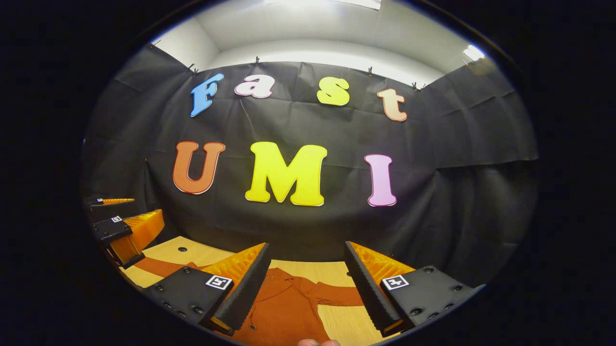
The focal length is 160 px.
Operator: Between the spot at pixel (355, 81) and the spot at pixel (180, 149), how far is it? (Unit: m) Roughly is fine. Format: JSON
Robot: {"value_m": 1.20}
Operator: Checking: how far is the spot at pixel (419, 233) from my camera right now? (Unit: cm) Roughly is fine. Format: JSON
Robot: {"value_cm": 77}
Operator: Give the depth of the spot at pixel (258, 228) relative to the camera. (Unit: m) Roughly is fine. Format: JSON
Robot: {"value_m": 0.68}
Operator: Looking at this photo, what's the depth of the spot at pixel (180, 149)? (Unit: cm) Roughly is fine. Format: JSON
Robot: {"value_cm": 62}
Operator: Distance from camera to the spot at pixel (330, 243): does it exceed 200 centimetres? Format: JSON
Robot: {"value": false}
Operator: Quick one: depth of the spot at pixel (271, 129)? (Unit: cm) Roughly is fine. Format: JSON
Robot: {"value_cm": 73}
